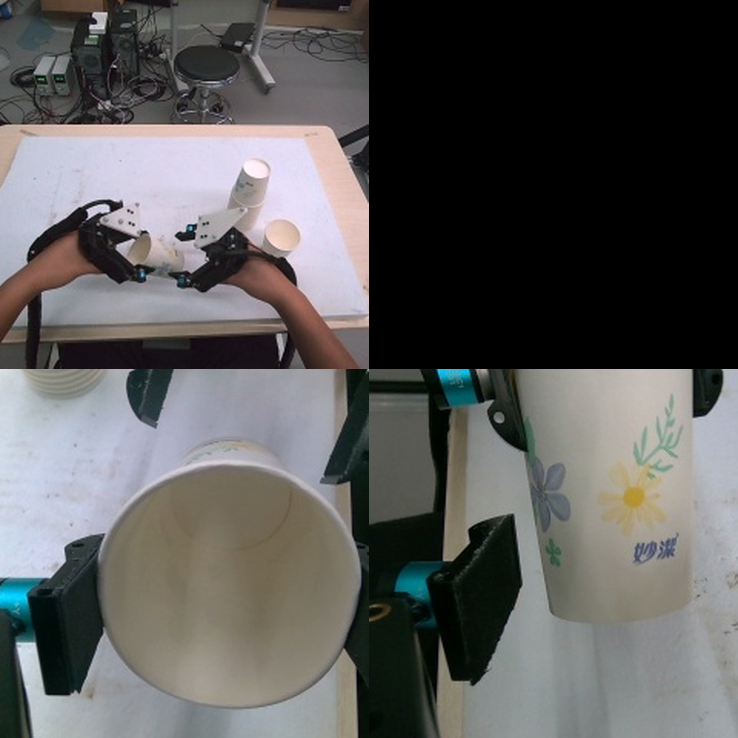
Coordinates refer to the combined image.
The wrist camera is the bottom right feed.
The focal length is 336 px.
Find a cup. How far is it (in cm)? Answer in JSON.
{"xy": [611, 500], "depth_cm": 8.5}
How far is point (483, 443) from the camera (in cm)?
27.0
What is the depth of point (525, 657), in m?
0.186
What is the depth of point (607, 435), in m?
0.081
